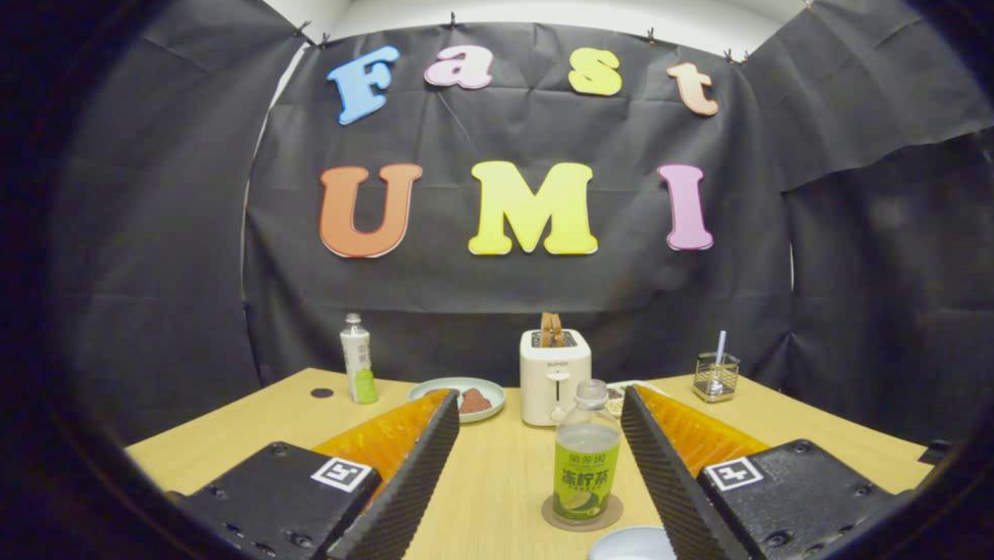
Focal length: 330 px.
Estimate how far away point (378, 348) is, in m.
0.728
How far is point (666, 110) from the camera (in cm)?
90.9
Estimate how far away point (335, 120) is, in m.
0.767
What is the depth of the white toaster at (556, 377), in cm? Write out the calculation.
Actual size ~ 11.1 cm
Edges: (519, 377), (589, 377)
Size in the image = 589 - 519 = 70 px
Depth = focal length * actual size / size in the image = 330 * 11.1 / 70 = 52.3 cm
